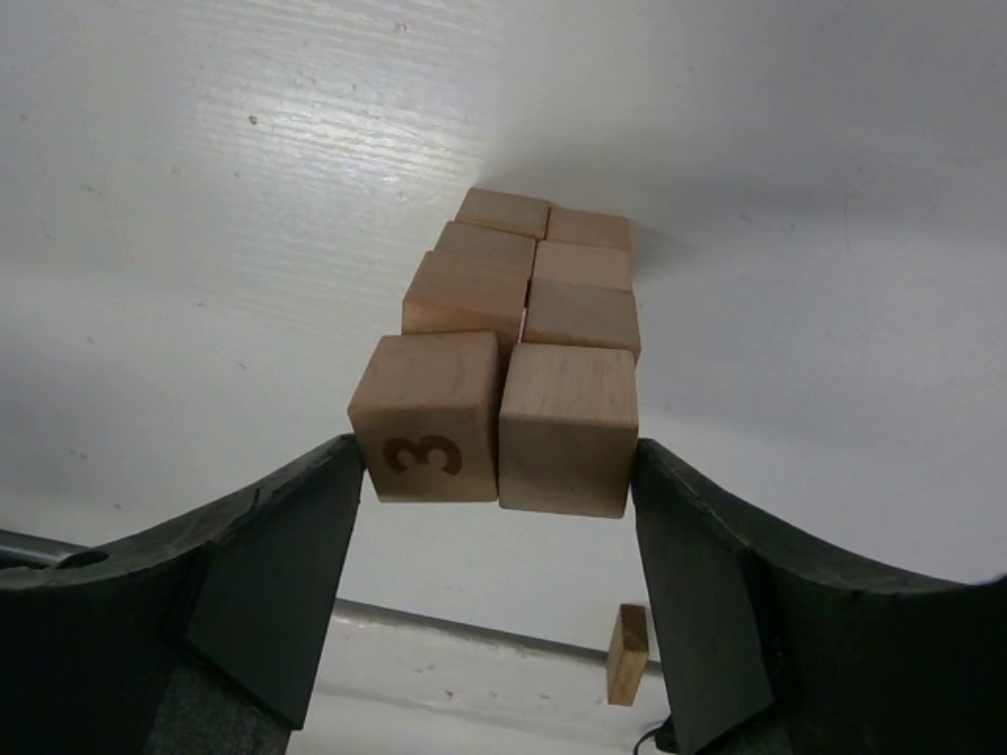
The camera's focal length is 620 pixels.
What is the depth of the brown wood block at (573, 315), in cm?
16.1
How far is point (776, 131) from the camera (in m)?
0.204
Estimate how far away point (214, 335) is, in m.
0.275
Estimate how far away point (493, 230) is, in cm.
19.9
